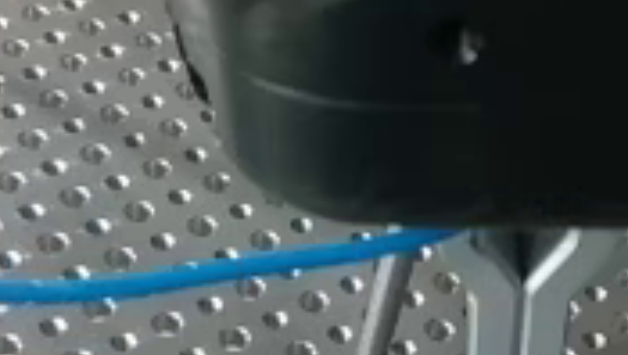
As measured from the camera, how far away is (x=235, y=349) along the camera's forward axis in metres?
0.324

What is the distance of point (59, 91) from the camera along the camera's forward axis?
15.40 inches

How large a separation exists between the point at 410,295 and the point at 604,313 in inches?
2.55

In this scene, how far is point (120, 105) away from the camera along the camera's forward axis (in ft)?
1.279

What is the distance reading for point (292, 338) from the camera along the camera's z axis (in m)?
0.329

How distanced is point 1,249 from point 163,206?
0.050m

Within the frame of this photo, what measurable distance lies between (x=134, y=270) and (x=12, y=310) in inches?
1.45

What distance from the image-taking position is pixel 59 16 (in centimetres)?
41.8

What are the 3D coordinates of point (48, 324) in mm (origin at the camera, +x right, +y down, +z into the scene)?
(-77, 43, 327)

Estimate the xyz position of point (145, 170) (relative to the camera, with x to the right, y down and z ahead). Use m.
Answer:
(-0.056, -0.002, 0.373)

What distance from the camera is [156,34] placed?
417mm

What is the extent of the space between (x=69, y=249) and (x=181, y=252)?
3.3 cm

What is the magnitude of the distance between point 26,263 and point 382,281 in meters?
0.127

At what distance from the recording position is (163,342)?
32.4 centimetres

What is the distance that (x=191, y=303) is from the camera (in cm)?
33.5

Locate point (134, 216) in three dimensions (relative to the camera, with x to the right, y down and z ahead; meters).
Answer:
(-0.057, 0.013, 0.361)

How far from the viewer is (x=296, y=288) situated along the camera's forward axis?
1.122 ft
